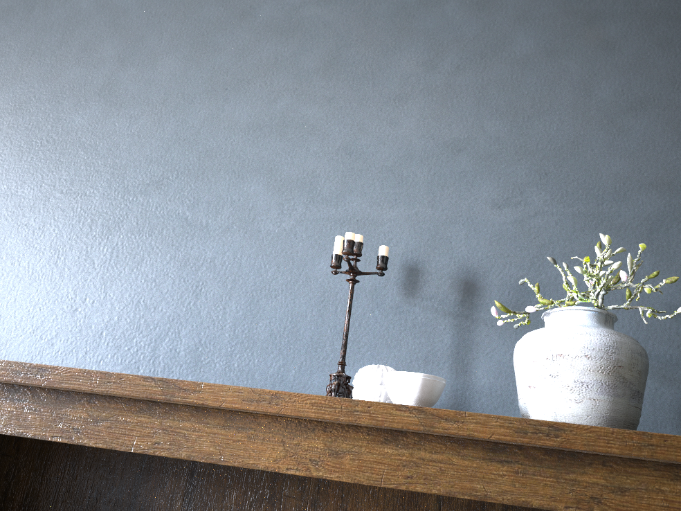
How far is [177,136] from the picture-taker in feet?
6.06

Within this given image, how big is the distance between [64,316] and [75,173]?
1.47ft

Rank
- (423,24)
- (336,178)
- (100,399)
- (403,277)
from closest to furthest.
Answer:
(100,399), (403,277), (336,178), (423,24)

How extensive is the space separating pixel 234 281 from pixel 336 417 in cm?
72

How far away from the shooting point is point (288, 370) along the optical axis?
5.05 feet

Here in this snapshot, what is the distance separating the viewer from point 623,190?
1.55m

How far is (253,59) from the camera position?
6.23ft

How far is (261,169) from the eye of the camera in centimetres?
176

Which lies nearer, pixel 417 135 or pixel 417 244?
pixel 417 244

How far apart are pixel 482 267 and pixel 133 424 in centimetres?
90

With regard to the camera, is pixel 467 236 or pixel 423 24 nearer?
pixel 467 236

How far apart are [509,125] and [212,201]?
848 mm

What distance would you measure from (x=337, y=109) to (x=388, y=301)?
0.60 metres

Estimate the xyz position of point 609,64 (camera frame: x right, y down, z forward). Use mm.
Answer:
(735, -521, 1682)

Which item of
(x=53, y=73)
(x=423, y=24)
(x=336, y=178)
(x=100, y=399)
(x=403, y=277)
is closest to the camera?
(x=100, y=399)

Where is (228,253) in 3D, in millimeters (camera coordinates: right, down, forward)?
(-306, -5, 1682)

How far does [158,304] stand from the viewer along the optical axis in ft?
5.46

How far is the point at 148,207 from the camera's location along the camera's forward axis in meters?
1.78

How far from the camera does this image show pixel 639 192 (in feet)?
5.07

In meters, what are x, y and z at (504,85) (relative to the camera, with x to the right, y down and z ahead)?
(0.46, -0.47, 1.72)

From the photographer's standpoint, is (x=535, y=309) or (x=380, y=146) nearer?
(x=535, y=309)

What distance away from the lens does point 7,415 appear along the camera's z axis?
3.83 feet

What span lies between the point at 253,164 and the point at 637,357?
1125 mm
